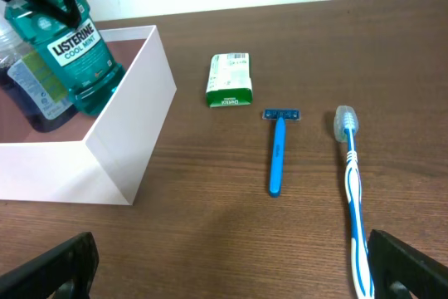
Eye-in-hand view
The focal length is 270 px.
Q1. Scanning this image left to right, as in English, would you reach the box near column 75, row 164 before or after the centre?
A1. before

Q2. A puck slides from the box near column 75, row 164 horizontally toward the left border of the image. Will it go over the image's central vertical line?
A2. no

